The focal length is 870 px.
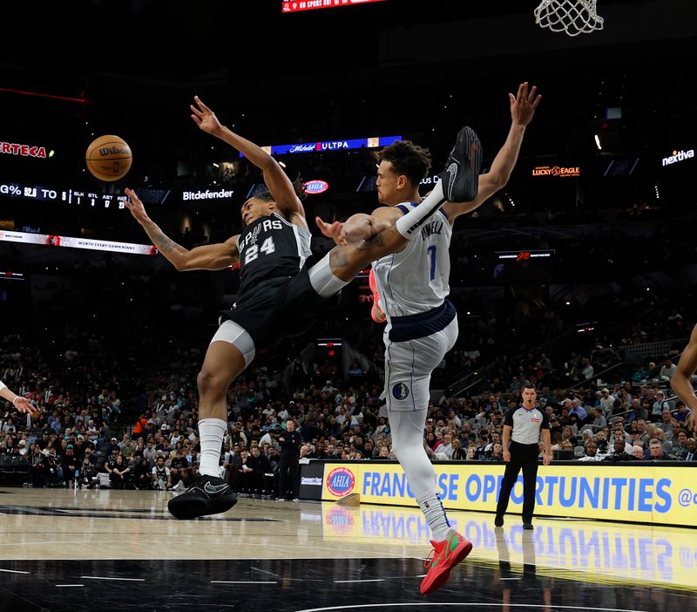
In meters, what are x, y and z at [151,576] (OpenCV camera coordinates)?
(-1.56, 2.14, 6.89)

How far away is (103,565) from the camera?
7.52 m

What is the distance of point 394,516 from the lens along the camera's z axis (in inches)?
605

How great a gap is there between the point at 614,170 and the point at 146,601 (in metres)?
34.8

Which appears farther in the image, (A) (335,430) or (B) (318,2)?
(B) (318,2)

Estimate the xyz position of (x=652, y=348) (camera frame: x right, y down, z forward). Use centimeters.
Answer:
(922, 128, 2650)

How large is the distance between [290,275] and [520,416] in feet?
26.8

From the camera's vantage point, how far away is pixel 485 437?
2044 centimetres

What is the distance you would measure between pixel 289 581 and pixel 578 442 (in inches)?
534

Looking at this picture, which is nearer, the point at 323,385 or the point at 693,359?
the point at 693,359

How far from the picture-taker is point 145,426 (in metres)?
30.7

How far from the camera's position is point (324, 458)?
2239cm

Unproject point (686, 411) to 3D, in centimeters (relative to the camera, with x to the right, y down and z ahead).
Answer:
(700, 217, 1806)

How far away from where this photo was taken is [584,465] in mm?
15352

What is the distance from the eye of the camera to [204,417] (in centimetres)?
560

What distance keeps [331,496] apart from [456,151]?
16.6 metres

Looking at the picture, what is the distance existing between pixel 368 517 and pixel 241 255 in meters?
9.82

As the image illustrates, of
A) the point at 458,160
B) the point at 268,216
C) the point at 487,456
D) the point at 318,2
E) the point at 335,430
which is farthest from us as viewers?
the point at 318,2

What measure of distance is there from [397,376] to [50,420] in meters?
26.8

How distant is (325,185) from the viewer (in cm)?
4053

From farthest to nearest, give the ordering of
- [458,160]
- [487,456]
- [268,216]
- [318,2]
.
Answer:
[318,2], [487,456], [268,216], [458,160]

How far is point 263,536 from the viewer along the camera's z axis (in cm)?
1123

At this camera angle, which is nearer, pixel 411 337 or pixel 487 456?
pixel 411 337
